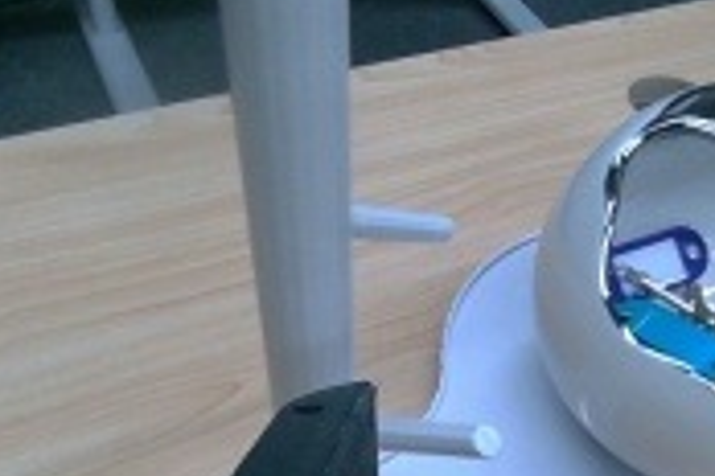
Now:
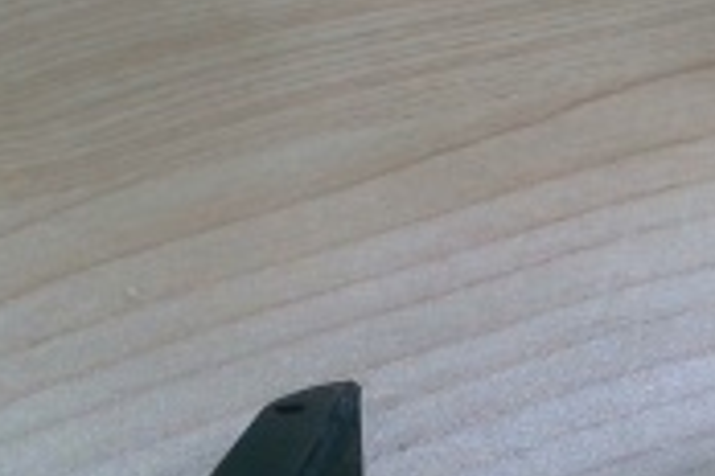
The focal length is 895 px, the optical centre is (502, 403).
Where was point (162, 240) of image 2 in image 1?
out of view
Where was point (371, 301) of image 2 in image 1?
out of view
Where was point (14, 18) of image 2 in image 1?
out of view
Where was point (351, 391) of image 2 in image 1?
on the gripper
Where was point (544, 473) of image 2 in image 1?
out of view
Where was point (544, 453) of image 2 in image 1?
out of view
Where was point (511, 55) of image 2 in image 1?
out of view
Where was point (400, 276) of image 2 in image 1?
out of view
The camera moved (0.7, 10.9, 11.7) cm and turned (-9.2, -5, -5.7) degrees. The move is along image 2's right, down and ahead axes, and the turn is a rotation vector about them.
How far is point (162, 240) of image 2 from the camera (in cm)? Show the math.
Match in image 1: out of view, so can't triangulate
Depth ≈ 12.7 cm
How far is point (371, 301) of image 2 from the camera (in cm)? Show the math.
Match in image 1: out of view, so can't triangulate
Depth ≈ 12.7 cm
